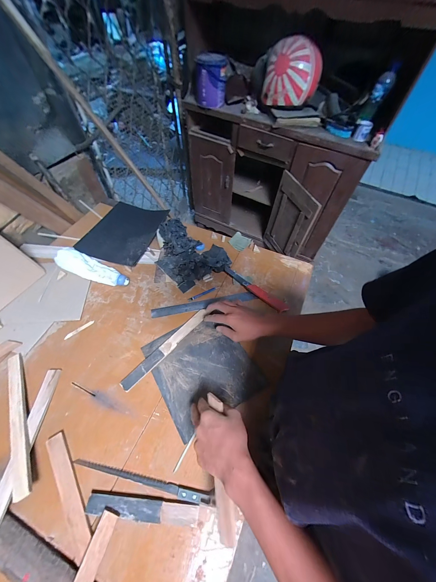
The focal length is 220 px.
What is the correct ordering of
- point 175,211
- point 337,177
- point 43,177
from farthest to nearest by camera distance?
1. point 175,211
2. point 337,177
3. point 43,177

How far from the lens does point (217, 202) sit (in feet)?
4.995

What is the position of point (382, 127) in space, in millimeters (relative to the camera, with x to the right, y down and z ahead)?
(693, -685, 906)

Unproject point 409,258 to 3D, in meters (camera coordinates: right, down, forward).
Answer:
(1.523, -0.261, 1.717)

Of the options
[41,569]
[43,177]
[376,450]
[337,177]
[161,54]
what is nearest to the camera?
[376,450]

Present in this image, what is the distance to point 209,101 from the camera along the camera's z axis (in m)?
1.033

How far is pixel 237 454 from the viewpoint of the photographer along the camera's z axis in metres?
0.322

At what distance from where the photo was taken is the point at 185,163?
1.718 metres

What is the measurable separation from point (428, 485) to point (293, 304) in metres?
0.509

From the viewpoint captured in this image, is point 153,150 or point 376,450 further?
point 153,150

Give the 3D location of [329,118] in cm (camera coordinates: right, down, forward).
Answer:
(49.6, -77.1, 96.2)

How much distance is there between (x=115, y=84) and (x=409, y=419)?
1.388 meters

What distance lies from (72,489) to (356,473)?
1.676 feet

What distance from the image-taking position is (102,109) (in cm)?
96.6

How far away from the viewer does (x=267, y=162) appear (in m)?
1.151

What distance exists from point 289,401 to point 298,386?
1.10 inches

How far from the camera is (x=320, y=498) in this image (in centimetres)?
19.7

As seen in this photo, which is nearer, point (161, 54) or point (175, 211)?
point (161, 54)

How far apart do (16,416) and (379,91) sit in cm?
157.2

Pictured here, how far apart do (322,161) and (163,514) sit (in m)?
1.322

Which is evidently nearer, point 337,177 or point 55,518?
point 55,518

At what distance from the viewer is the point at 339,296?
1.574 meters

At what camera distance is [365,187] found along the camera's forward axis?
2158 mm
